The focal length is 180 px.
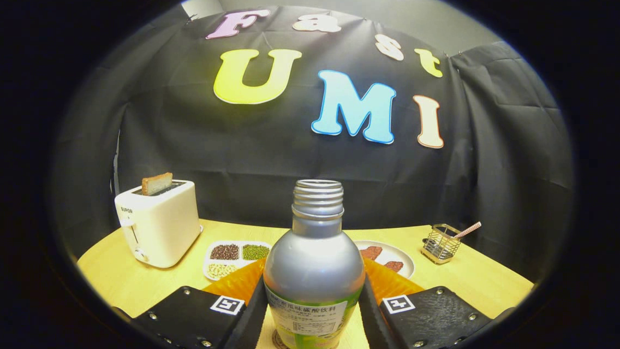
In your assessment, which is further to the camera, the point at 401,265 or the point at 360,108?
the point at 360,108

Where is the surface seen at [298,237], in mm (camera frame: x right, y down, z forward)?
(-6, 40, 93)

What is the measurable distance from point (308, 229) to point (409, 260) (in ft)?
1.253

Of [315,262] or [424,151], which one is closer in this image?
[315,262]

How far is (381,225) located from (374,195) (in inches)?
6.20

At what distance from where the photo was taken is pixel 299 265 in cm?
8.1

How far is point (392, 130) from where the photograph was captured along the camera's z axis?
24.55 inches

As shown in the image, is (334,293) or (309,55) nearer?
(334,293)

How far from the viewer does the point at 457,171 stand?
27.31 inches

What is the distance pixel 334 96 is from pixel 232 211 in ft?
1.886

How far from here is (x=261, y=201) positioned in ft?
1.865

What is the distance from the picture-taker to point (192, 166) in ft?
1.698

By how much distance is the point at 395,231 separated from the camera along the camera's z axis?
550 millimetres

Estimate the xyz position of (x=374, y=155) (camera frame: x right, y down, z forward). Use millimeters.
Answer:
(234, -83, 619)

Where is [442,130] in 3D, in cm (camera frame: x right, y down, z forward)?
(64.2, -26.2, 67.5)

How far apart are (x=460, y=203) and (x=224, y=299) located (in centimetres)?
102.2

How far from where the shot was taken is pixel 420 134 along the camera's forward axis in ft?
2.134

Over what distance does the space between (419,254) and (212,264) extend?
1.666 ft

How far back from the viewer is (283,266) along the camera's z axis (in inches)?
3.30

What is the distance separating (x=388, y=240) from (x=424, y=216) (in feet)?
1.196

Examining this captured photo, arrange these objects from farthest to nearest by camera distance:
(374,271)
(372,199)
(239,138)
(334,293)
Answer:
(372,199)
(239,138)
(374,271)
(334,293)

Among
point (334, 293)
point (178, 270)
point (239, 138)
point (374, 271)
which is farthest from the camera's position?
point (239, 138)

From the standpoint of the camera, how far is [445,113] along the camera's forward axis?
67.1 centimetres
